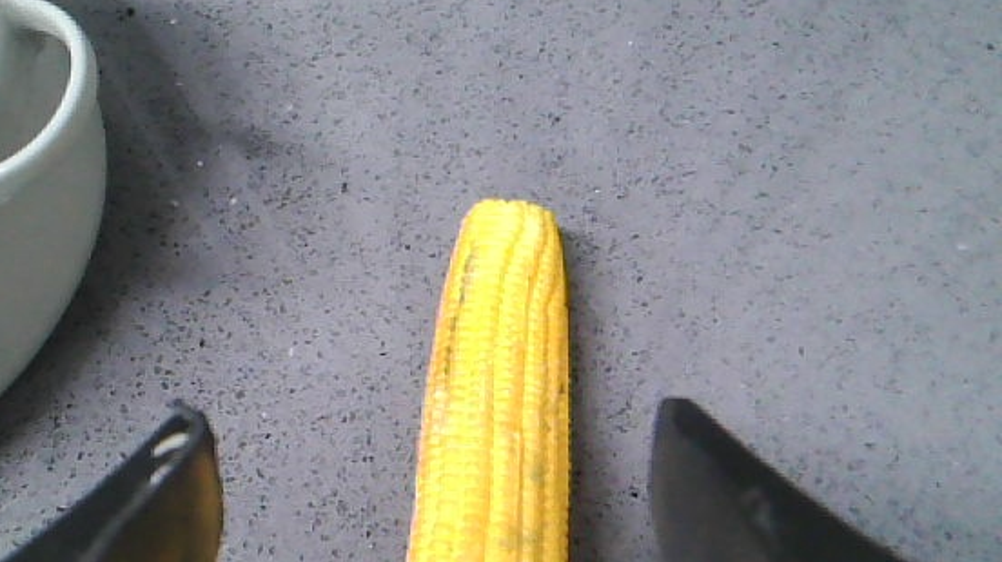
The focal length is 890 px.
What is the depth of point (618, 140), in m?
0.390
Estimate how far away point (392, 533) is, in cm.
31.6
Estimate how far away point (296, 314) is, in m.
0.357
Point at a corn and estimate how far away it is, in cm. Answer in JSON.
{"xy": [487, 539], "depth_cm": 26.7}
